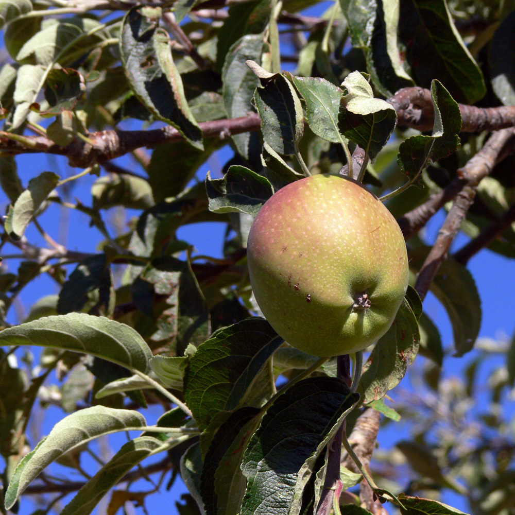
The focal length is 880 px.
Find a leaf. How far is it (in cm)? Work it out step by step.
Location: (69, 441)
Opposite edges: (5, 494), (131, 410)
Apparent span = √((131 − 5)² + (494 − 410)²) = 151 px
Actual span ≈ 6.2 cm
Distance from the camera = focal length × actual span ÷ apparent span = 880 × 6.2 ÷ 151 = 36.1 cm
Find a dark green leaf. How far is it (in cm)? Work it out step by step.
Location: (155, 73)
Opposite edges: (127, 13), (198, 148)
Apparent span = √((198 − 127)² + (148 − 13)²) = 153 px
Actual span ≈ 7.7 cm
Distance from the camera = focal length × actual span ÷ apparent span = 880 × 7.7 ÷ 153 = 44.3 cm
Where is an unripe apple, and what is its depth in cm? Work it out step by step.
Location: (327, 265)
Opposite edges: (307, 177), (347, 353)
Apparent span = √((347 − 307)² + (353 − 177)²) = 180 px
Actual span ≈ 6.4 cm
Distance from the camera = focal length × actual span ÷ apparent span = 880 × 6.4 ÷ 180 = 31.3 cm
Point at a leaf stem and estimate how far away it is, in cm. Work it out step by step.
Location: (164, 392)
Opposite edges: (133, 368), (192, 415)
Apparent span = √((192 − 133)² + (415 − 368)²) = 75 px
Actual span ≈ 3.3 cm
Distance from the camera = focal length × actual span ÷ apparent span = 880 × 3.3 ÷ 75 = 38.7 cm
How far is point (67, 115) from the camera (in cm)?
41.1
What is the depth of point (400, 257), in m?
0.323
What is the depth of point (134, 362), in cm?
39.0
